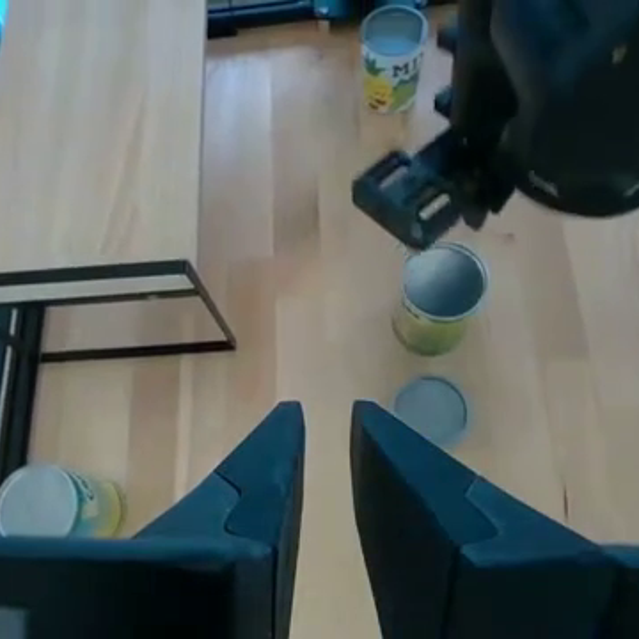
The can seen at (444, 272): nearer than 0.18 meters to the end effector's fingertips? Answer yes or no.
no
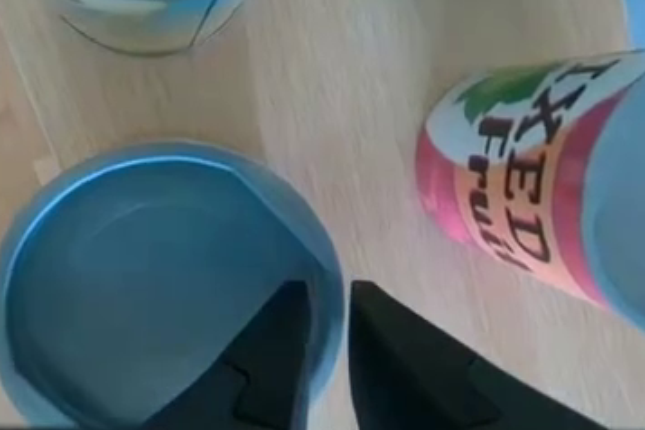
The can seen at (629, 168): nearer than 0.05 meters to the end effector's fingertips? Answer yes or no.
no
